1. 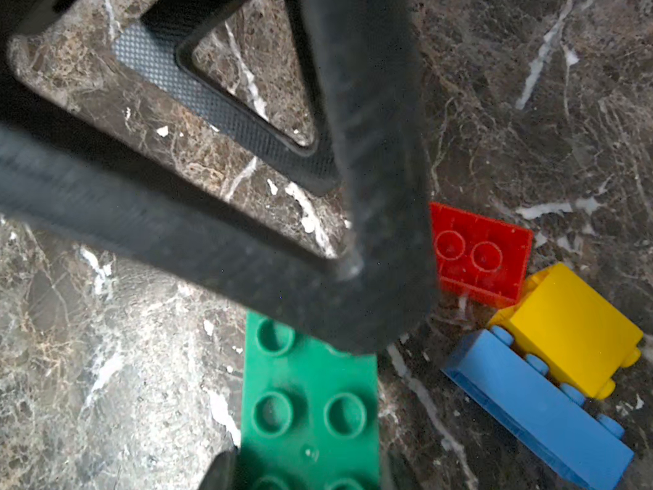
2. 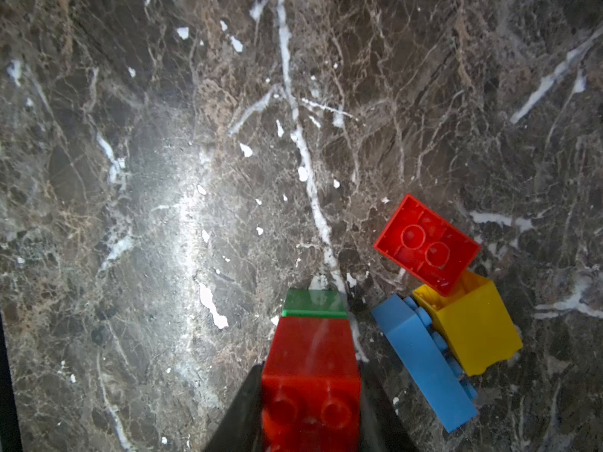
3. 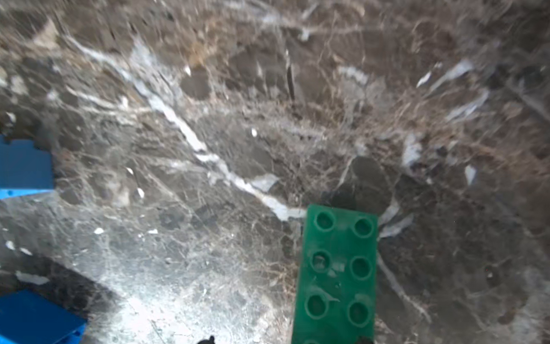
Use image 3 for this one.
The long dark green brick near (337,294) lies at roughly 11.2 cm from the camera.
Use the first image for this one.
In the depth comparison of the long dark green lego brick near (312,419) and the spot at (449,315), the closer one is the long dark green lego brick near (312,419).
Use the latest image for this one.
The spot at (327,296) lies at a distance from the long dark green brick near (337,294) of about 0.4 cm.
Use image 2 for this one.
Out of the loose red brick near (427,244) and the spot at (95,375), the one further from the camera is the spot at (95,375).
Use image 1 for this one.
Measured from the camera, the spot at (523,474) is 18.6 cm away.
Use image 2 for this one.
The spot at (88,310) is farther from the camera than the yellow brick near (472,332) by 3.7 cm.
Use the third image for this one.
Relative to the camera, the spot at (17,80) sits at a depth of 16.0 cm.
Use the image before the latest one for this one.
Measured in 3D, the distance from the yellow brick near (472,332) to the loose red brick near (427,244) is 4.7 cm.
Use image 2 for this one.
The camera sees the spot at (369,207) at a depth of 15.4 cm.
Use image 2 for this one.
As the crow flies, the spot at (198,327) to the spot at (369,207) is 13.0 cm.
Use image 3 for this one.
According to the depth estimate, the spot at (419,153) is 14.5 cm from the camera.
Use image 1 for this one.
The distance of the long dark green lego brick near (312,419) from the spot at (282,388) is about 0.9 cm.
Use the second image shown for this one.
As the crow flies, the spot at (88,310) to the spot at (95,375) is 4.2 cm.
